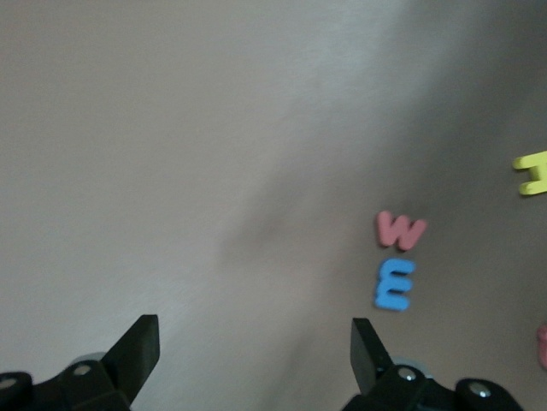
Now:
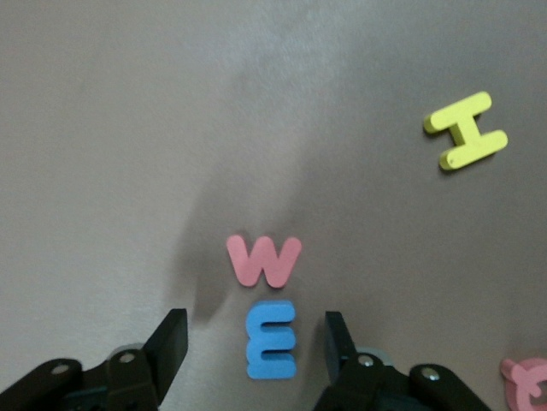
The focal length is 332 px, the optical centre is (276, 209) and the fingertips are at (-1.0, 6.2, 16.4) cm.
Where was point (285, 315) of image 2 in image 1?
[407, 269]
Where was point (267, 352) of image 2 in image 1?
[391, 291]
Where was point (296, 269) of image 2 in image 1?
[420, 240]
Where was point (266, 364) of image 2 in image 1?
[388, 299]
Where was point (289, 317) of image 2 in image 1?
[410, 270]
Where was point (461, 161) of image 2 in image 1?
[536, 190]
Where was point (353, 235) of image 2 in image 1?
[459, 226]
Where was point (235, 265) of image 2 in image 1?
[380, 231]
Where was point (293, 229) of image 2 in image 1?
[422, 214]
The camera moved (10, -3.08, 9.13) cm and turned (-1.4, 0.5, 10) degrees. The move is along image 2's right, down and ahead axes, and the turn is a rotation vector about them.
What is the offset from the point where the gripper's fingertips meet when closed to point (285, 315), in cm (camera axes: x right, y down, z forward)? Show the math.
Match in image 1: (407, 269)
Lens distortion: small
With the camera's turn undone = (407, 269) rotated by (1.4, -0.5, -10) degrees = (411, 237)
Parallax in x = 411 − 285 = 126 px
Pixels from centre = 411 − 276 = 135 px
Depth = (focal length × move right − pixels from centre × move ahead) ÷ parallax = (332 × 10 − 135 × 9.13) ÷ 126 = (3320 − 1232.55) ÷ 126 = 2087.45 ÷ 126 = 16.6 cm
Right of the camera = (x − centre x) × depth ÷ focal length = (285 − 276) × 16.6 ÷ 332 = 0.5 cm
Down from the camera = (y − centre y) × depth ÷ focal length = (315 − 209) × 16.6 ÷ 332 = 5.3 cm
From the fingertips = (right, down, depth) − fingertips = (0.5, 5.3, 16.6) − (-1.0, 6.2, 16.4) = (1.5, -0.9, 0.2) cm
Would closing now pinch that exact spot? yes
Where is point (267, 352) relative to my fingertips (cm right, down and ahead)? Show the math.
Match in image 1: (391, 291)
Lens distortion: small
With the camera's turn undone = (391, 291) rotated by (1.4, -0.5, -10) degrees = (399, 262)
Parallax in x = 399 − 267 = 132 px
Pixels from centre = 399 − 276 = 123 px
Depth = (focal length × move right − pixels from centre × move ahead) ÷ parallax = (332 × 10 − 123 × 9.13) ÷ 132 = (3320 − 1122.99) ÷ 132 = 2197.01 ÷ 132 = 16.6 cm
Right of the camera = (x − centre x) × depth ÷ focal length = (267 − 276) × 16.6 ÷ 332 = -0.5 cm
Down from the camera = (y − centre y) × depth ÷ focal length = (352 − 209) × 16.6 ÷ 332 = 7.2 cm
From the fingertips = (right, down, depth) − fingertips = (-0.5, 7.2, 16.6) − (-1.0, 6.2, 16.4) = (0.5, 1.0, 0.2) cm
Would closing now pinch that exact spot? maybe
